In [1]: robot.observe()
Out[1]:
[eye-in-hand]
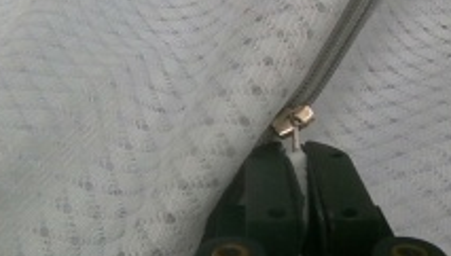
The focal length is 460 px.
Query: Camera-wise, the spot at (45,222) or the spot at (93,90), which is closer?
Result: The spot at (45,222)
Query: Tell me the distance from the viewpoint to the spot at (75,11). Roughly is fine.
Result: 170 mm
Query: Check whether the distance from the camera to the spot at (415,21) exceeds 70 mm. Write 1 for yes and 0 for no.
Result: 1
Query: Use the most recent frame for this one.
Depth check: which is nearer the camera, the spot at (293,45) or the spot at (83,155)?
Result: The spot at (293,45)
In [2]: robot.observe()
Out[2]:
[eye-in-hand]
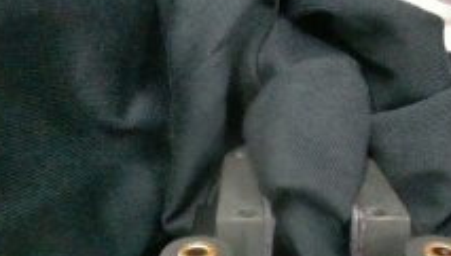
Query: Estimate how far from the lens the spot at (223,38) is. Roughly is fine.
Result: 89 mm
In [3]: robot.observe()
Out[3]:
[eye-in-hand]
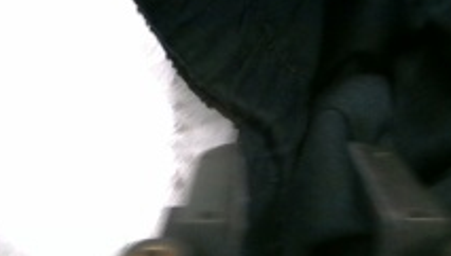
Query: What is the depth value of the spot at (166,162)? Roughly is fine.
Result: 171 mm
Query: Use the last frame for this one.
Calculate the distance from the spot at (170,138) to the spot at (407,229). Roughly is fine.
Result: 120 mm
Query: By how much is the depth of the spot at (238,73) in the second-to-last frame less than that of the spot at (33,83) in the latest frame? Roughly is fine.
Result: 104 mm
